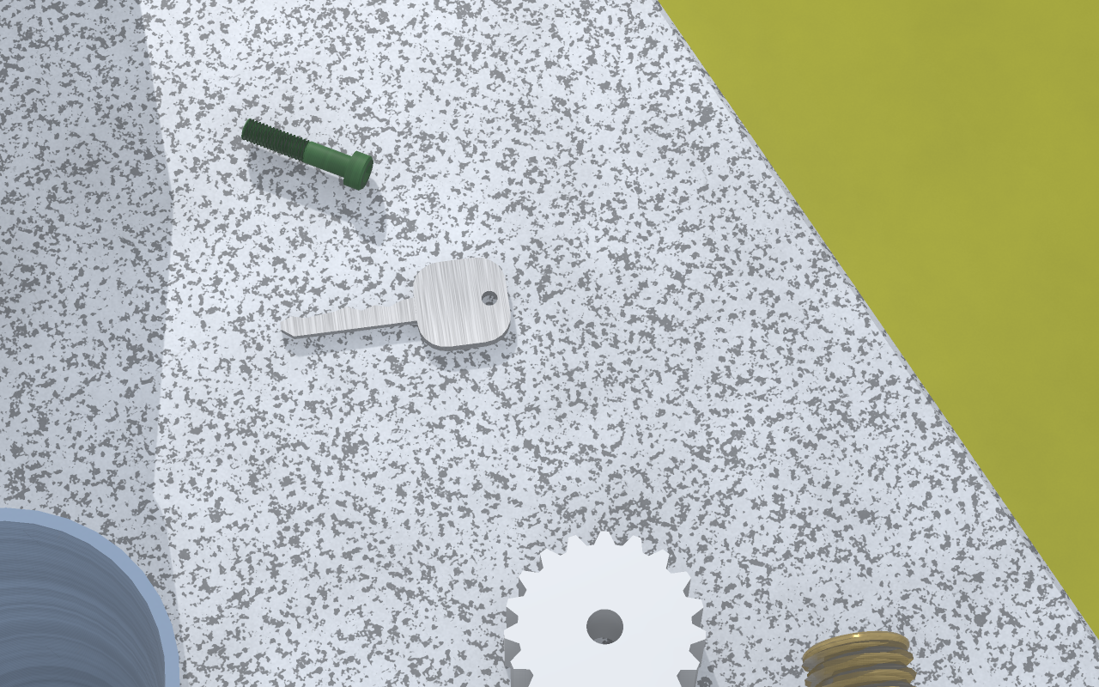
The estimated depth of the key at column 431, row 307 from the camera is 787 millimeters.
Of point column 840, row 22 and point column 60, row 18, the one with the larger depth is point column 840, row 22.
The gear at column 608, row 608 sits 737 millimeters from the camera.
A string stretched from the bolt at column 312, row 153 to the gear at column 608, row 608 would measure 146 millimeters.
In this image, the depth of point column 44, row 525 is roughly 671 millimeters.
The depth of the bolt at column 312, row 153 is 799 millimeters.
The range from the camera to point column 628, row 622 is 736 millimeters.
